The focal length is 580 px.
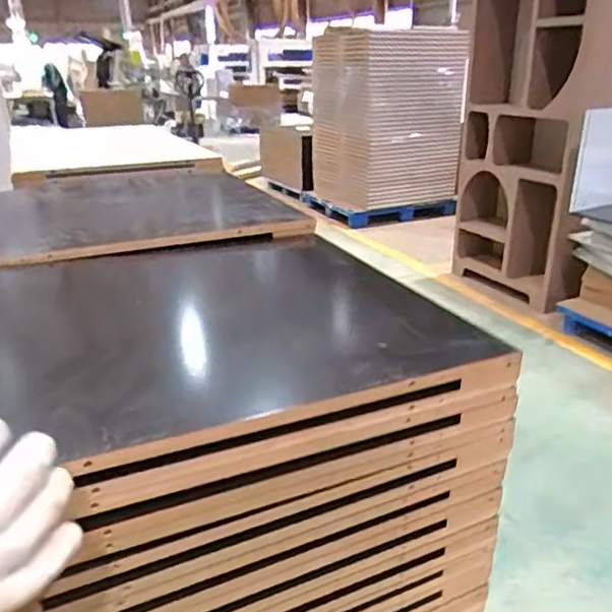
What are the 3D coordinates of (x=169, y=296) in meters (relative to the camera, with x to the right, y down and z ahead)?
(-0.155, -0.010, 0.673)

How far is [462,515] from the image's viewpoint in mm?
577

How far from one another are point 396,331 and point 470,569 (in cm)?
28.1

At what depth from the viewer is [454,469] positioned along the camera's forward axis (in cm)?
54.7

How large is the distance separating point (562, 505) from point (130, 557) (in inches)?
66.13

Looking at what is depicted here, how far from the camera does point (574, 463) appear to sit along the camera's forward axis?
195.4 cm

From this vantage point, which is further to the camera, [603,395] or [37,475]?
[603,395]

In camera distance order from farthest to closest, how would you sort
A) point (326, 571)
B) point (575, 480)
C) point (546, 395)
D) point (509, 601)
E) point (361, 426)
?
point (546, 395) → point (575, 480) → point (509, 601) → point (326, 571) → point (361, 426)

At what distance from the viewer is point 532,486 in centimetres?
180.4

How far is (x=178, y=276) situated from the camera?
743mm

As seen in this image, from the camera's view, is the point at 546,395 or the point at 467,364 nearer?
the point at 467,364

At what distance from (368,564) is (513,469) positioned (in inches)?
57.72

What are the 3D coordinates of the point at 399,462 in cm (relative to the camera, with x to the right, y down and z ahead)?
(8.3, 14.0, 51.1)

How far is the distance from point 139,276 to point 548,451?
68.24 inches

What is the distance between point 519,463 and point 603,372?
0.878 metres

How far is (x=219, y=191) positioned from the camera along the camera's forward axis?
1104 mm

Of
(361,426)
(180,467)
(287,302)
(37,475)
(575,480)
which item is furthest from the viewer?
(575,480)

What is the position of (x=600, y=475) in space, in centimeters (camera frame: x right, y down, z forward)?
(99.5, 57.2, 189.0)

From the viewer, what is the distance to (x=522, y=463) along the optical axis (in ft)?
6.187

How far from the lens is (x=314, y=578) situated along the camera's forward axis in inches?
20.52

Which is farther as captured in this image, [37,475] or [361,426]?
[361,426]

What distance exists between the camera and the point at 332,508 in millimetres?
497

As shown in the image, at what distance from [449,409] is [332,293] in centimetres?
23.2
